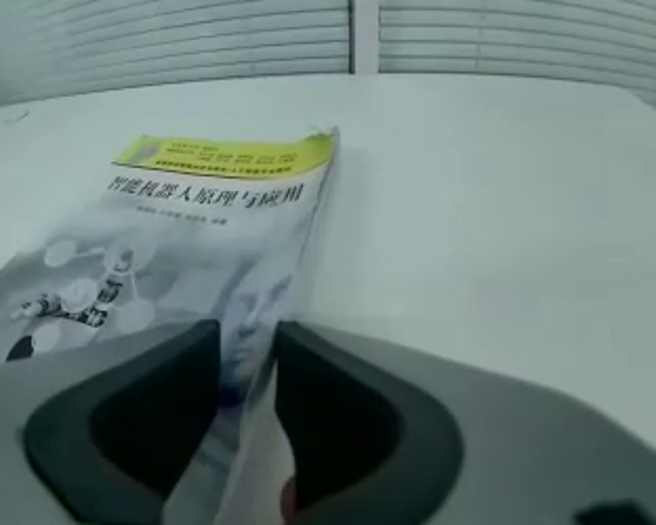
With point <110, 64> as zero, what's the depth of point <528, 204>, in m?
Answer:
-0.138m.
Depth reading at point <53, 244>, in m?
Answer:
0.147m.
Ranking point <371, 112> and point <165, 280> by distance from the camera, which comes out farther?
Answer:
Point <371, 112>.
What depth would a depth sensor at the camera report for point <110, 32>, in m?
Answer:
0.315m.
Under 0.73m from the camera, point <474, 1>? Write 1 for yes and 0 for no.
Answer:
1
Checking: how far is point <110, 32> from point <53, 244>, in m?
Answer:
0.407m.
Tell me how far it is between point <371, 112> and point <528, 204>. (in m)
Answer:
0.170m.
